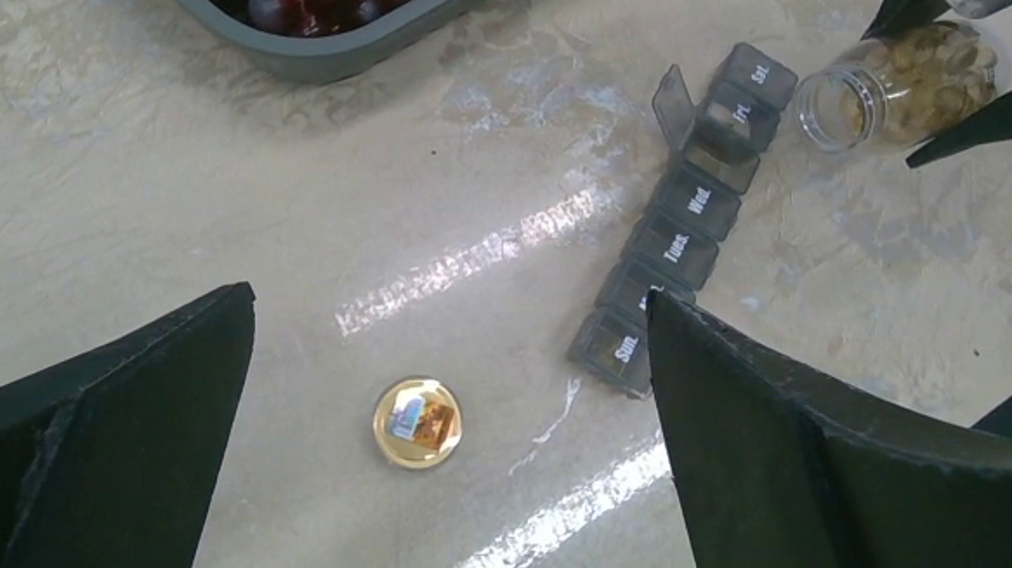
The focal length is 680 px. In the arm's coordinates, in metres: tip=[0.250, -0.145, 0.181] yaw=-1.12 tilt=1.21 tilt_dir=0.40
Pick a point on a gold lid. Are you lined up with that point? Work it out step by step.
Gold lid: pixel (417, 419)
Where the gripper would land, going straight down: (412, 377)
Error right in the image ≈ 0.002 m
Error up in the image ≈ -0.018 m
Image right, in the arm's axes = (cos(yaw), sin(yaw)) = (cos(-1.12), sin(-1.12)) = (0.436, -0.900)
Image up, in the arm's axes = (-sin(yaw), cos(yaw)) = (0.900, 0.436)
Move = error right · image right + error up · image up = 0.002 · (0.436, -0.900) + (-0.018) · (0.900, 0.436) = (-0.015, -0.010) m
Target = tip + move = (0.250, -0.145) + (-0.015, -0.010) = (0.235, -0.155) m
Distance to move = √((-0.015)² + (-0.010)²) = 0.018 m
Lined up (within 0.02 m)? 0.018 < 0.02, so yes
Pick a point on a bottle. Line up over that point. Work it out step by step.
Bottle: pixel (896, 91)
Where the gripper would land, going straight down: (412, 377)
Error right in the image ≈ 0.189 m
Error up in the image ≈ 0.105 m
Image right, in the arm's axes = (cos(yaw), sin(yaw)) = (cos(-1.12), sin(-1.12)) = (0.436, -0.900)
Image up, in the arm's axes = (-sin(yaw), cos(yaw)) = (0.900, 0.436)
Move = error right · image right + error up · image up = 0.189 · (0.436, -0.900) + 0.105 · (0.900, 0.436) = (0.177, -0.124) m
Target = tip + move = (0.250, -0.145) + (0.177, -0.124) = (0.427, -0.269) m
Distance to move = √(0.177² + (-0.124)²) = 0.216 m
Lined up to begin with (within 0.02 m)? 0.216 ≥ 0.02, so no
